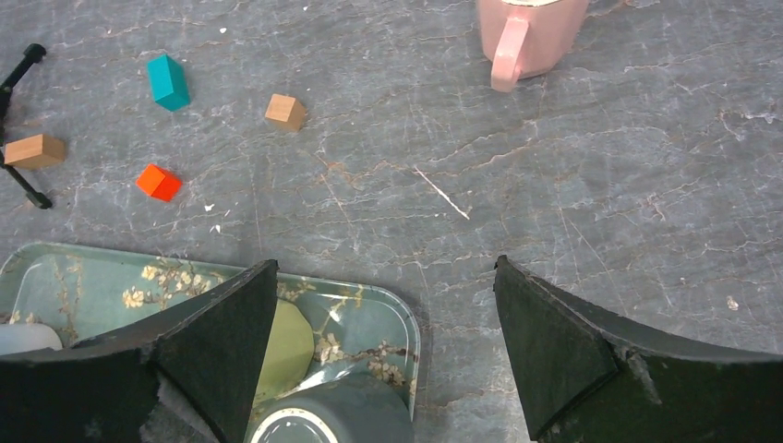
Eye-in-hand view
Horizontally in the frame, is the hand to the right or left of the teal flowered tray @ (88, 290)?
right

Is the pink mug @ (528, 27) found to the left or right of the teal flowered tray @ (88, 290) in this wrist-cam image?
right

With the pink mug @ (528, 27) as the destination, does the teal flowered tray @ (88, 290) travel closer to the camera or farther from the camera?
closer

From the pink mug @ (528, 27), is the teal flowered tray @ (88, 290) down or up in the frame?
down

